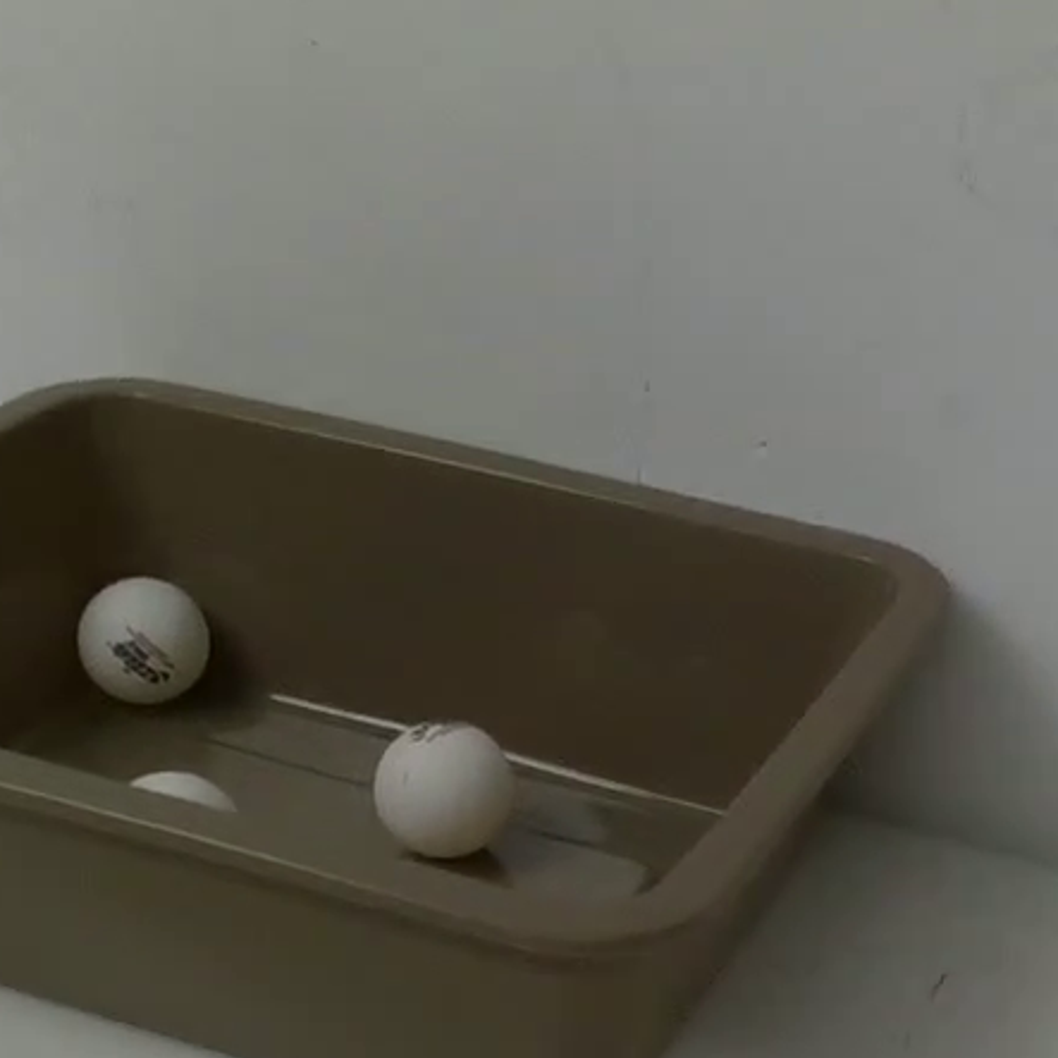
Query: Tell me if the white ball at column 144, row 641 would slide into a 8 cm opening without touching the sides. Return a boolean.
Result: True
